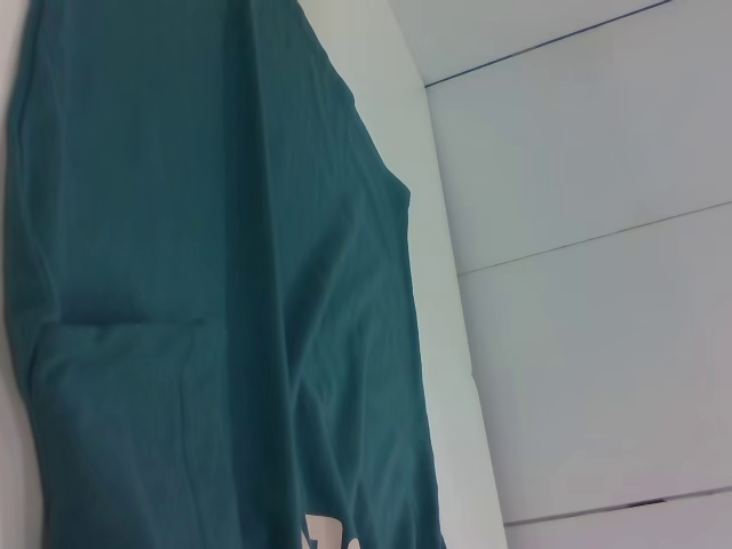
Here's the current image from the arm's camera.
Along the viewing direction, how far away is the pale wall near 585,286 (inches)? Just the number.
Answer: 40.3
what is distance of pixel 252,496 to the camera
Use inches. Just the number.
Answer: 12.4
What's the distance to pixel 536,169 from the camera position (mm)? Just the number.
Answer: 1133
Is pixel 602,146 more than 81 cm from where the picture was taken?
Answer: yes
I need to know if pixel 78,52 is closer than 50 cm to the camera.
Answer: yes
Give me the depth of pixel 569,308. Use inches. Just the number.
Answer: 40.1
